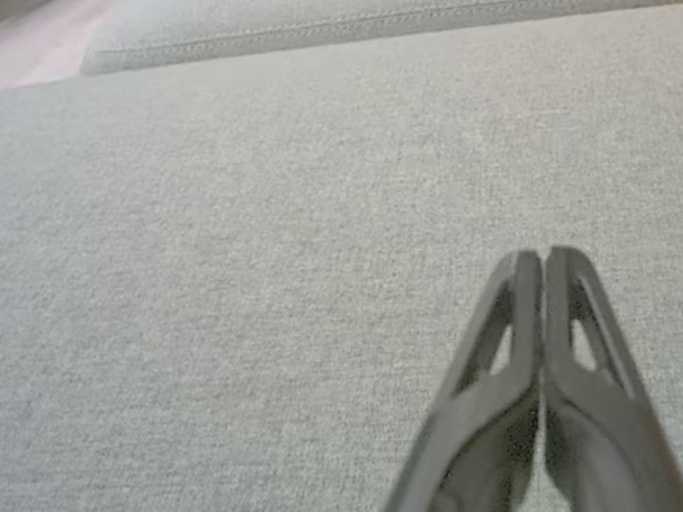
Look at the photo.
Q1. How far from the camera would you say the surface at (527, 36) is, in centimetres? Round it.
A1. Roughly 41 centimeters.

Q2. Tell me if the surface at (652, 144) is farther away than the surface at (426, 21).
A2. No.

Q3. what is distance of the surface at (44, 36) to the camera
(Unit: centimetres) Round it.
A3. Roughly 207 centimeters.

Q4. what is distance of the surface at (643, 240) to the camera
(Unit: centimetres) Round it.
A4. Roughly 24 centimeters.

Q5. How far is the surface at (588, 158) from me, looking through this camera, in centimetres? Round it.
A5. Roughly 28 centimeters.

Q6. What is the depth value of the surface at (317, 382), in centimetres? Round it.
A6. Roughly 23 centimeters.

